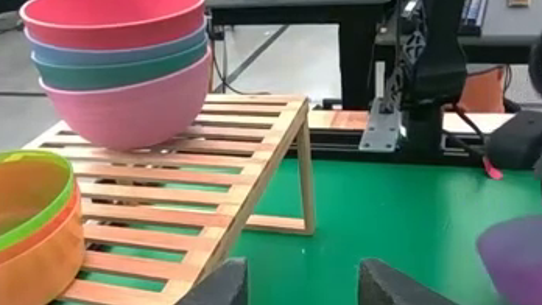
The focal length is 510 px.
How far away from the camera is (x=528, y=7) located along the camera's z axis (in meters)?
1.15

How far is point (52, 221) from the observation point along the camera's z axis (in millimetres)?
266

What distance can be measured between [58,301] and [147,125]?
0.17 metres

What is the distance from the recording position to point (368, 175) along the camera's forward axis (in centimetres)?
70.2

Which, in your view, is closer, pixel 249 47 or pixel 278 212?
pixel 278 212

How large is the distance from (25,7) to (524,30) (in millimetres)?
928

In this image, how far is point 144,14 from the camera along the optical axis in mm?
475

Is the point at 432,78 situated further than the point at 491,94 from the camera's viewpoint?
No

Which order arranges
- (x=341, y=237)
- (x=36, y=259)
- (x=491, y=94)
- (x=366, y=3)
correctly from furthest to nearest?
(x=491, y=94) → (x=366, y=3) → (x=341, y=237) → (x=36, y=259)

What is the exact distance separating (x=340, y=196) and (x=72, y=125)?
360 mm

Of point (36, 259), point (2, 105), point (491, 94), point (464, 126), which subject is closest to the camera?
point (36, 259)

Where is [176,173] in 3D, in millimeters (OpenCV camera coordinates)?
(-76, 17, 406)

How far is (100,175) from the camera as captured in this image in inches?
16.42

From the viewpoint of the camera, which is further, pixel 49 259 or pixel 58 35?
pixel 58 35

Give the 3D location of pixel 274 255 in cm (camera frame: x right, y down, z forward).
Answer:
(0.4, 11.8, 56.6)

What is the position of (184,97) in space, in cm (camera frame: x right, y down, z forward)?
(-7.2, -4.5, 42.1)

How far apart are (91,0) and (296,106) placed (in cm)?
21.5

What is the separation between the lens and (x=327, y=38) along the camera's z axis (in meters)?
4.11

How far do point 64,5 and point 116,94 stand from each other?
0.12 meters

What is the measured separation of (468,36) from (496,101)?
1227mm

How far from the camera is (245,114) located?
508 mm

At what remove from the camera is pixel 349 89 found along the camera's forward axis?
1.12 metres

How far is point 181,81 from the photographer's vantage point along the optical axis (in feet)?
1.35
